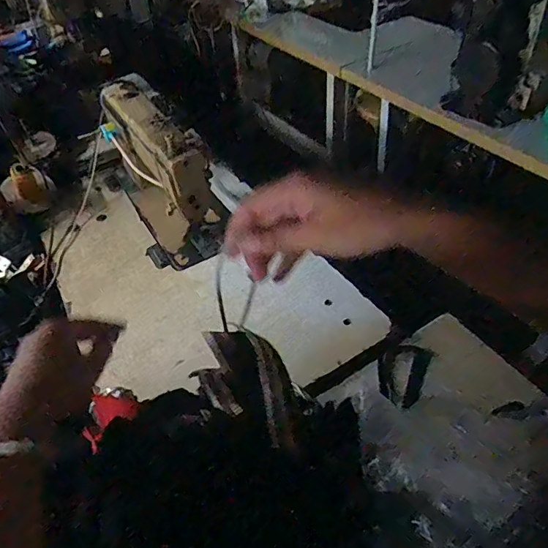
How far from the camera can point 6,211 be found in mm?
1022

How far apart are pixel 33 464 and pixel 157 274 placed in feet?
2.240

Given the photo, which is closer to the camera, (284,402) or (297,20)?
(284,402)

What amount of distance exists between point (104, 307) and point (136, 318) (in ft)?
0.264

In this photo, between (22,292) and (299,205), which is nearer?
(299,205)

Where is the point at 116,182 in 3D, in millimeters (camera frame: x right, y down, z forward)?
(-420, -244, 1209)

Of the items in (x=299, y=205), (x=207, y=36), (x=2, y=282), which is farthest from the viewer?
(x=207, y=36)

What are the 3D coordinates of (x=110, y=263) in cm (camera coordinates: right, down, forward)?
(-35.4, -2.2, 98.5)

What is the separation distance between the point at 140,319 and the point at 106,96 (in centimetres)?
58.8

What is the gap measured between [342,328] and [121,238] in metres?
0.547

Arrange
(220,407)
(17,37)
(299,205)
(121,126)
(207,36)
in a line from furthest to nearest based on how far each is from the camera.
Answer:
1. (207,36)
2. (17,37)
3. (121,126)
4. (220,407)
5. (299,205)

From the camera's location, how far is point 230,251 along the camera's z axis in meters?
0.321

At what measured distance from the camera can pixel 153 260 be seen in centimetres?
97.6

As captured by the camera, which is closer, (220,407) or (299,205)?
(299,205)

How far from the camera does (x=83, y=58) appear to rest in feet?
6.137

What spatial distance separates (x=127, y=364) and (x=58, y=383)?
1.572 feet

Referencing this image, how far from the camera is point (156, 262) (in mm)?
971

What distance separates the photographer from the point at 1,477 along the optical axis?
255mm

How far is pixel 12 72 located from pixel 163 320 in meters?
0.922

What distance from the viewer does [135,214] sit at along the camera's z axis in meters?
1.110

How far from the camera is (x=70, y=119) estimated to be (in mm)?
1354

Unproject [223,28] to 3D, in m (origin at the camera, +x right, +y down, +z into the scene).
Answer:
(-0.261, -1.271, 2.324)

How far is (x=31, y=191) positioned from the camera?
1.070 metres
